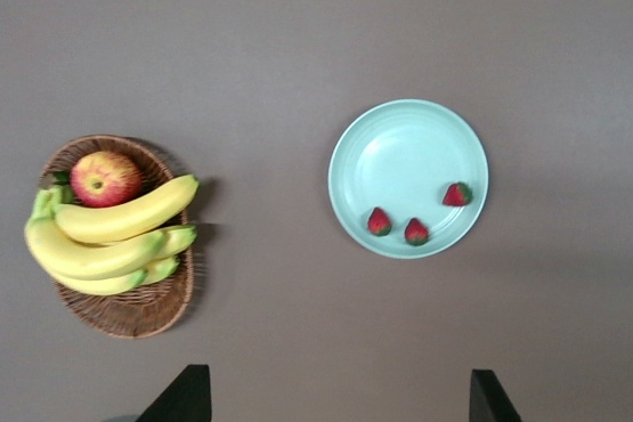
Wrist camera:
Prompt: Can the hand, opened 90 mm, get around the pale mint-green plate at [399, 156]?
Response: No

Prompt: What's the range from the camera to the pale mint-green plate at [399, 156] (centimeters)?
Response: Around 56.6 cm

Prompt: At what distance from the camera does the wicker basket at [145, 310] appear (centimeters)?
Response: Around 62.4 cm

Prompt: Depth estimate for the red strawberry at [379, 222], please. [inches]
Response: Around 22.3 in

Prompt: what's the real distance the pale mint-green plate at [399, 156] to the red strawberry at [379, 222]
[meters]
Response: Around 0.089 m

